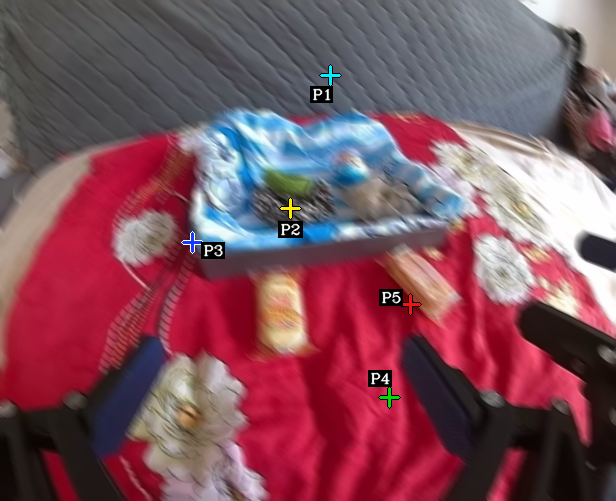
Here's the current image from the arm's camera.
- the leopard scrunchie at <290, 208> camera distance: 351 millimetres.
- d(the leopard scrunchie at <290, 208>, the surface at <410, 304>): 181 millimetres.
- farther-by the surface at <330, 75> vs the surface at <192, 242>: 279 millimetres.
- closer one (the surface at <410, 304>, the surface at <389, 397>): The surface at <389, 397>.
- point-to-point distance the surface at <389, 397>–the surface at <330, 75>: 668 millimetres.
